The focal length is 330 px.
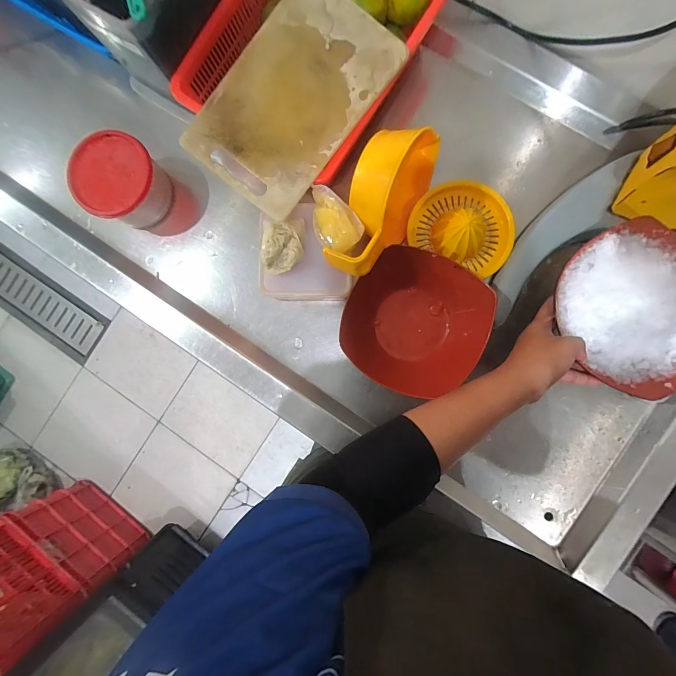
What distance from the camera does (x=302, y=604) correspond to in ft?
0.549

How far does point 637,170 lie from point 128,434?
1839 mm

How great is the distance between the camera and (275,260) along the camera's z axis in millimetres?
408

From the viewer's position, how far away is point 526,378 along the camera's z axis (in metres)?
0.318

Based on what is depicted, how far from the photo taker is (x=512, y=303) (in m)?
0.416

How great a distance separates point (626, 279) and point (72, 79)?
0.836 m

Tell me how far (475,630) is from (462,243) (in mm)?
382

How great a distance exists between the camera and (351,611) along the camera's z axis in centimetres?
17.0

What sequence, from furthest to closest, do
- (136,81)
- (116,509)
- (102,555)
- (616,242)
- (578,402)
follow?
(116,509), (102,555), (136,81), (578,402), (616,242)

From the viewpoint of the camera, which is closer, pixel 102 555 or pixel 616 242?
pixel 616 242

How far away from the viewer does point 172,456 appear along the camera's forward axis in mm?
1521

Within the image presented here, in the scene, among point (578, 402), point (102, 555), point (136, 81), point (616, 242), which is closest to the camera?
point (616, 242)

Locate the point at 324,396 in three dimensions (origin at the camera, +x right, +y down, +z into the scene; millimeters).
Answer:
(-19, 82, 467)

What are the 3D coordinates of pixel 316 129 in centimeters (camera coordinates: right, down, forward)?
(-2.4, -23.7, 38.0)

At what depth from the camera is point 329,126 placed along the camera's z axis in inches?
15.00

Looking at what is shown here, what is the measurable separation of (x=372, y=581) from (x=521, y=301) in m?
0.395

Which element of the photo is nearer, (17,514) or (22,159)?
(22,159)

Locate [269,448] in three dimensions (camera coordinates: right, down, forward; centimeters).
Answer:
(-29.0, 46.9, 142.0)

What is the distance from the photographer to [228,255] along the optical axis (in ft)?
1.625

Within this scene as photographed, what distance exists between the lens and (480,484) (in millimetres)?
449

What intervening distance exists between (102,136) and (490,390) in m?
0.555

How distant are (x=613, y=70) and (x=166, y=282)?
0.662 metres

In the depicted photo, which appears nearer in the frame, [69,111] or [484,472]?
[484,472]
